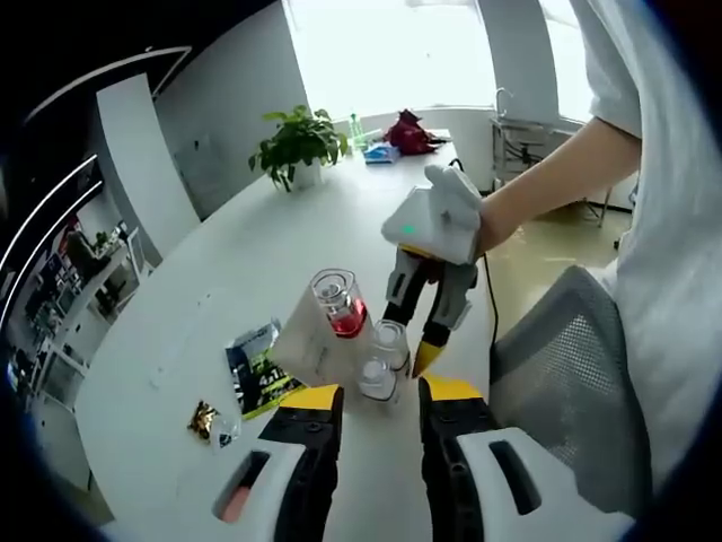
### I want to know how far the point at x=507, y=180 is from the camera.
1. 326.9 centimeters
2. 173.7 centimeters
2

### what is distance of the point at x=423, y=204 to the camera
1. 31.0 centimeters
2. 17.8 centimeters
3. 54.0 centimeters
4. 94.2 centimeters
2

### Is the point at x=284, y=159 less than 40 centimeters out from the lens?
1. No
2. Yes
1

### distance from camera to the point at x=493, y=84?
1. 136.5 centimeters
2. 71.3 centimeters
1

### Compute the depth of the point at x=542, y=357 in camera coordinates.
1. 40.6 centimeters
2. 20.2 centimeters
2

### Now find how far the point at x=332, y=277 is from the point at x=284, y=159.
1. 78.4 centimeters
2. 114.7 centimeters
1

